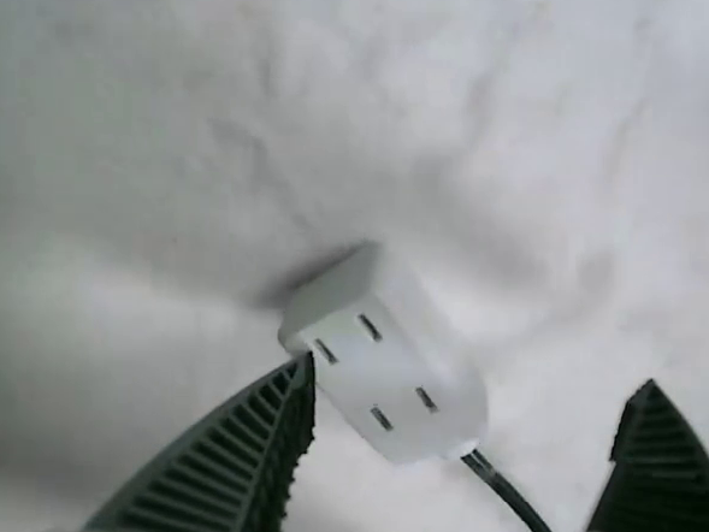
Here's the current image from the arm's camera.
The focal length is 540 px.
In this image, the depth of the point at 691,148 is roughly 124mm.
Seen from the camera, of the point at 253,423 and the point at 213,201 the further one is the point at 213,201.
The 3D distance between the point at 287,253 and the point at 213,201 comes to 21mm.
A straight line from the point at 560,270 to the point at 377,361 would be 51mm long.
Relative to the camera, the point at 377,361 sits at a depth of 126mm.
